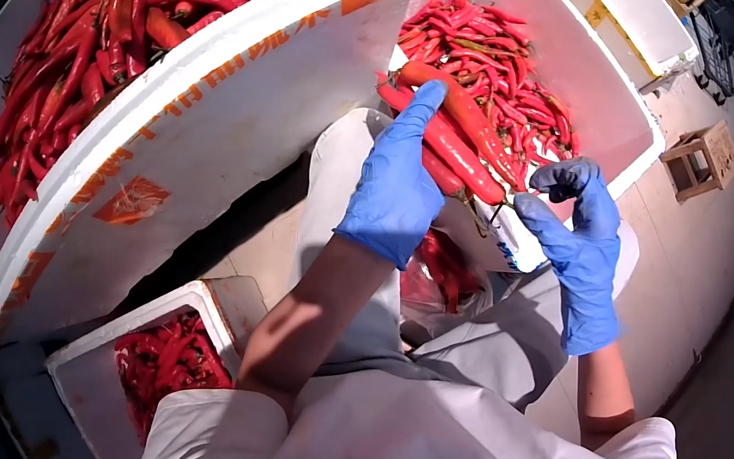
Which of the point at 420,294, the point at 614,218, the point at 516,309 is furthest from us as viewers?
the point at 420,294

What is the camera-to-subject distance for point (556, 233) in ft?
0.677

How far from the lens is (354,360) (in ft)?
1.384

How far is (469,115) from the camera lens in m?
0.239

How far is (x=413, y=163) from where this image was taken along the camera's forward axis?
229mm

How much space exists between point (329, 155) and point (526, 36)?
1.897ft

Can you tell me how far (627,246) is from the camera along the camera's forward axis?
0.354 m

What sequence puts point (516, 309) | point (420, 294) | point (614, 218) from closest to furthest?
point (614, 218) < point (516, 309) < point (420, 294)

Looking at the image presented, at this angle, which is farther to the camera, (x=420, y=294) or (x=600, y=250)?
(x=420, y=294)

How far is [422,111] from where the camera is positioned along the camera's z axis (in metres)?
0.238

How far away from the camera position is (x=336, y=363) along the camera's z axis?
1.348 ft

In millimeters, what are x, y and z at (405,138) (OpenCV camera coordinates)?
(26, -64, 230)

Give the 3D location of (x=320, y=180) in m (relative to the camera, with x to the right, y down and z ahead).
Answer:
(-0.057, -0.059, 0.404)

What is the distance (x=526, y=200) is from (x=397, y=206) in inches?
3.42

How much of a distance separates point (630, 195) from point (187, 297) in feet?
3.917

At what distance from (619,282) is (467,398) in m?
0.256

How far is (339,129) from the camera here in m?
0.394

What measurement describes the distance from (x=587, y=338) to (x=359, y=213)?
21.0cm

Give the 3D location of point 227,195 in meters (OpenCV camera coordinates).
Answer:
(-0.178, -0.040, 0.402)

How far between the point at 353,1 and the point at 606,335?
0.333 m

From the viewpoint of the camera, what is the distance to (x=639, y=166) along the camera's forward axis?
430mm

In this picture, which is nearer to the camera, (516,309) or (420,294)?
(516,309)
